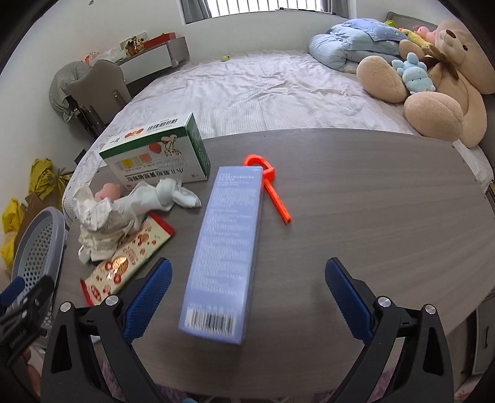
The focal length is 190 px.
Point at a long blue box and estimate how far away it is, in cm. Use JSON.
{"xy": [225, 247], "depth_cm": 13.7}
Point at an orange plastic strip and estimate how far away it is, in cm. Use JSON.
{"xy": [272, 192], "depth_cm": 19.1}
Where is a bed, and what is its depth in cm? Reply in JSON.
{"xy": [263, 93], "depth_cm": 56.3}
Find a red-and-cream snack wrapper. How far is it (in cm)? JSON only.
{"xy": [129, 257], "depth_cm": 16.4}
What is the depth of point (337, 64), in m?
0.716
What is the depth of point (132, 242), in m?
0.177
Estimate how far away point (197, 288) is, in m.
0.122
